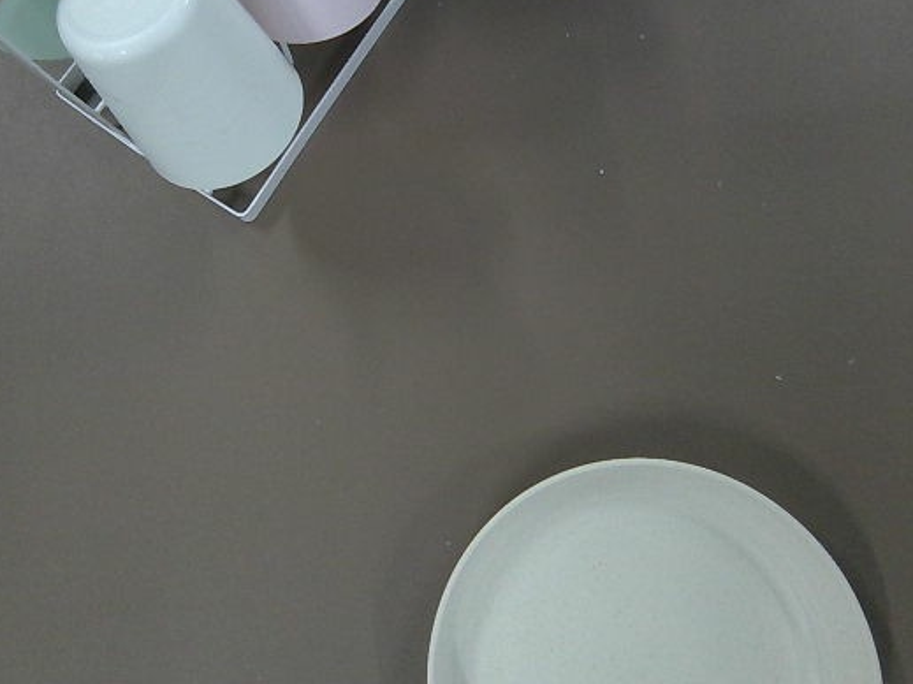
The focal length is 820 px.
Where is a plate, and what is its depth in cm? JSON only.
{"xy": [630, 570], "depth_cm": 39.3}
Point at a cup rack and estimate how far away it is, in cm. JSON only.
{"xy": [247, 199], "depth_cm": 44.3}
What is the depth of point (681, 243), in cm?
42.0
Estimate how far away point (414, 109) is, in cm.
44.5
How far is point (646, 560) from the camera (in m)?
0.393
